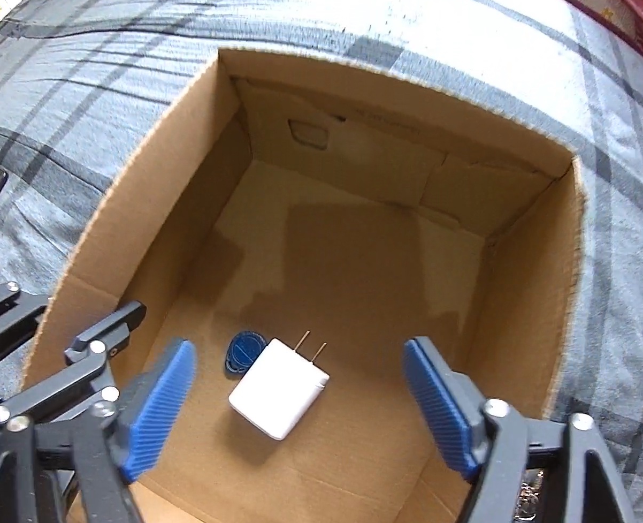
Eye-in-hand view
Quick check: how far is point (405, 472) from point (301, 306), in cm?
13.7cm
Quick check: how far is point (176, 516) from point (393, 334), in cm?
20.9cm
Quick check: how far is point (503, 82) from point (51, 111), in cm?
60.0cm
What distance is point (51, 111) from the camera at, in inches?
12.2in
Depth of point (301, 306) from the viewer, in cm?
22.4cm
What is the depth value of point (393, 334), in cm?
21.5cm
